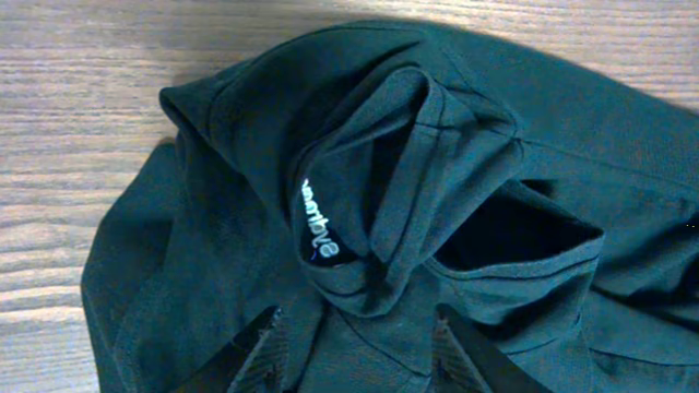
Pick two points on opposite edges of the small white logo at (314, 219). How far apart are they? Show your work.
Real size ≈ 3.5 cm
Edges: (302, 186), (329, 256)
Size in the image = √((329 - 302)² + (256 - 186)²) = 75 px
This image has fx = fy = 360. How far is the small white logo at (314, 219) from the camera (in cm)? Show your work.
Depth = focal length · real size / size in the image = 360 · 3.5 / 75 = 16.8 cm
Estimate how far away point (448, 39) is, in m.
0.216
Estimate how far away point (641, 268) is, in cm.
24.6
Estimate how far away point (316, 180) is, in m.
0.162
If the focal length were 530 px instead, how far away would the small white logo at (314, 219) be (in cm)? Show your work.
Depth = focal length · real size / size in the image = 530 · 3.5 / 75 = 24.7 cm
